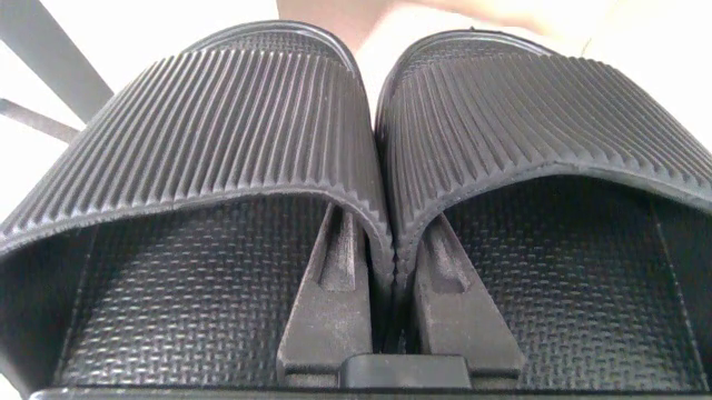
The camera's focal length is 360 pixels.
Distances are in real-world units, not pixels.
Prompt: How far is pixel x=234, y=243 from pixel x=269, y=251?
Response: 1.2 cm

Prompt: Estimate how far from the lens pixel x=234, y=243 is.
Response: 11.9 cm

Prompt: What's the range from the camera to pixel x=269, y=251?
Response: 11.8 cm

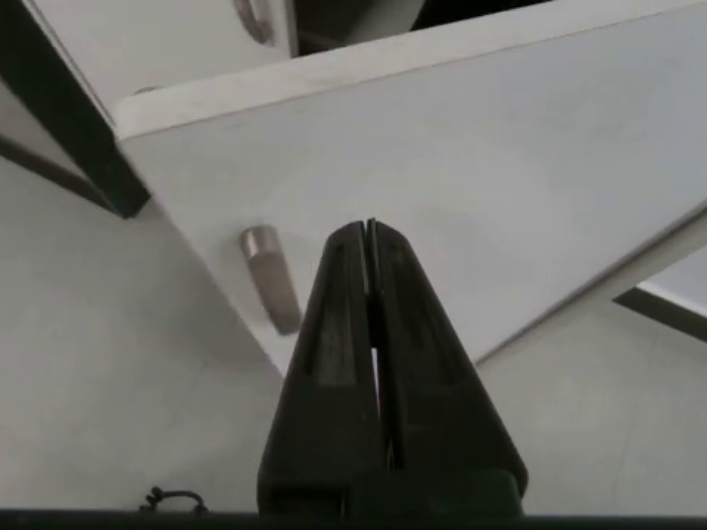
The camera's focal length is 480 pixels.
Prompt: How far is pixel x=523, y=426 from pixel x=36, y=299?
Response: 111.3 cm

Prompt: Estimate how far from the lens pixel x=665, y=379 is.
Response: 99.5 cm

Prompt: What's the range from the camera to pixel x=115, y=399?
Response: 99.1 cm

